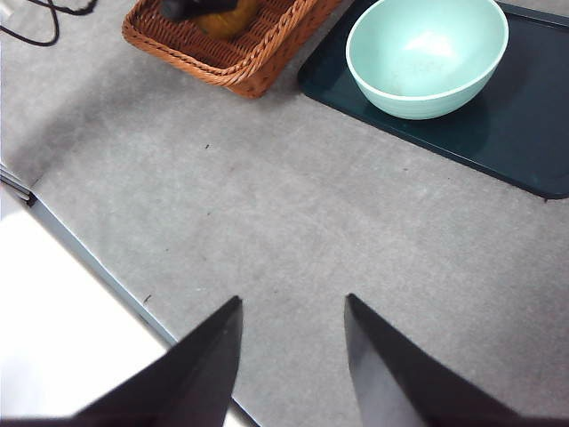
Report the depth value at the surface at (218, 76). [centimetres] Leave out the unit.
35.8
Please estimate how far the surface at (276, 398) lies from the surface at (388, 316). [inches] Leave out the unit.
4.0
